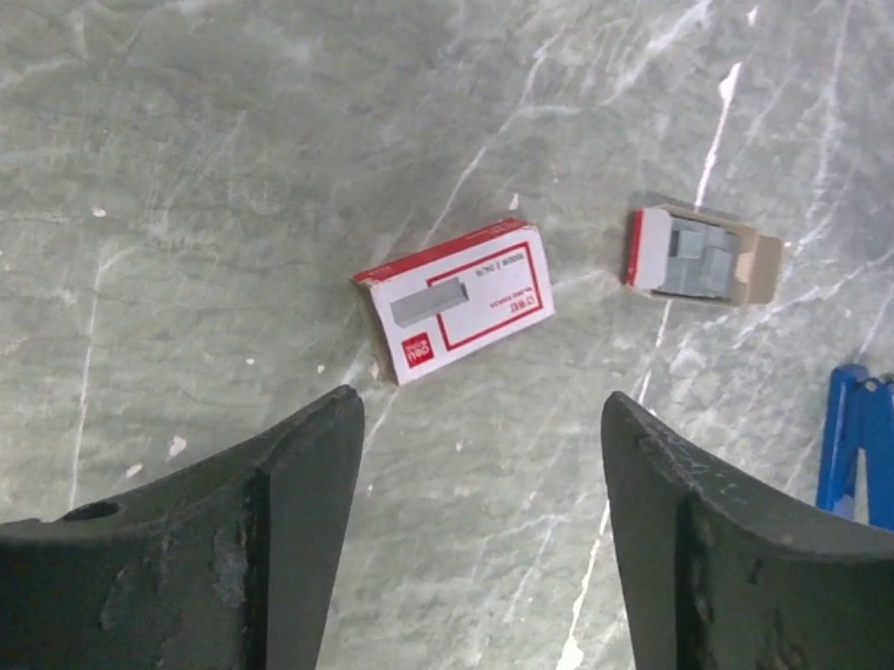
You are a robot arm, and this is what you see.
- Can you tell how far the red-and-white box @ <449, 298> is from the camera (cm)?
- 21.7 cm
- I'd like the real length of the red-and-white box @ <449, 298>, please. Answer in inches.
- 2.7 in
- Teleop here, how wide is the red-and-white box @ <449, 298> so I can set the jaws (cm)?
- 4.0 cm
